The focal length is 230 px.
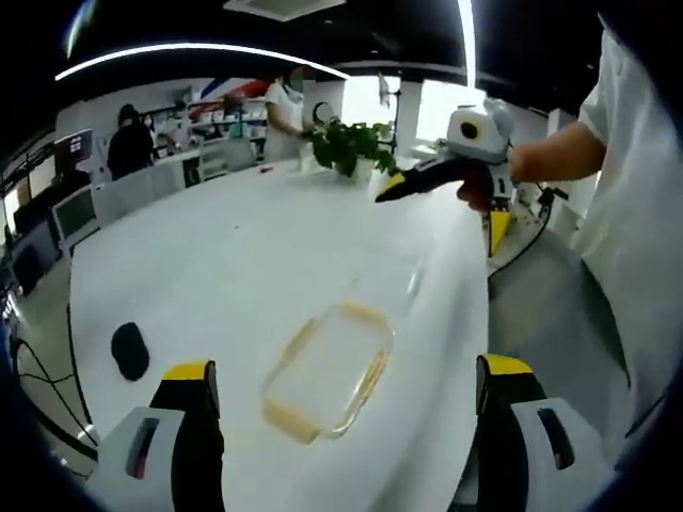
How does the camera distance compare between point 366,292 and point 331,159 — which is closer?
point 366,292

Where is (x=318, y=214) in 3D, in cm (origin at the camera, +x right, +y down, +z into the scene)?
(-7.9, -11.7, 62.5)

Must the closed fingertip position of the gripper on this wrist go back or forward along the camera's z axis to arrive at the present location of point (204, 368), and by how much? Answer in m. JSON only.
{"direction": "back", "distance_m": 0.043}

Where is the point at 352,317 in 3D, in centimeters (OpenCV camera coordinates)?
(0.8, 8.8, 32.3)

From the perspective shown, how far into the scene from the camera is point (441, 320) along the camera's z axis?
32.5 centimetres

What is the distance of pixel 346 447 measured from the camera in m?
0.167

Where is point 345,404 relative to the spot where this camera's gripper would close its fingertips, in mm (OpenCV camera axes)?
(1, 112, 86)

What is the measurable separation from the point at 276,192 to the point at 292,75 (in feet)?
4.103

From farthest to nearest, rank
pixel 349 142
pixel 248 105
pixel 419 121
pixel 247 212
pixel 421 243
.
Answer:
pixel 419 121 > pixel 248 105 > pixel 349 142 > pixel 247 212 > pixel 421 243

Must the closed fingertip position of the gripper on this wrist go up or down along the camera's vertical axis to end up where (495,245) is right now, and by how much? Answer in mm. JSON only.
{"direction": "up", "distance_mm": 61}

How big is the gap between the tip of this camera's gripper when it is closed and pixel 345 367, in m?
0.153

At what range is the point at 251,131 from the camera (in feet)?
13.665

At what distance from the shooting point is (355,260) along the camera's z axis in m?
0.446

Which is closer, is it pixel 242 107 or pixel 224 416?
pixel 224 416

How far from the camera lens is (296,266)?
418mm

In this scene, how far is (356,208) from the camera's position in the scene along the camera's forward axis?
2.239 ft

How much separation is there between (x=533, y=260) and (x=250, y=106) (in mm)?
5457

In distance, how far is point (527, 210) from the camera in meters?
3.785

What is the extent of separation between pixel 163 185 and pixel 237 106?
11.699 feet

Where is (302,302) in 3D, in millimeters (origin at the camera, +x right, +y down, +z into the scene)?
(-68, 70, 340)

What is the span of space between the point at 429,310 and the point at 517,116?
5.998 m

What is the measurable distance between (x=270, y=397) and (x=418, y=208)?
704 millimetres

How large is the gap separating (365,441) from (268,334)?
185 mm

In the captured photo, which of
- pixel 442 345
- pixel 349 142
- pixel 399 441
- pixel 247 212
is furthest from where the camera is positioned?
pixel 349 142

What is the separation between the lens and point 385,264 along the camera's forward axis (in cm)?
44.5

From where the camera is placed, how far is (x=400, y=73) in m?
4.184

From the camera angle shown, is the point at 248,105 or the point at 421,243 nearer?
the point at 421,243
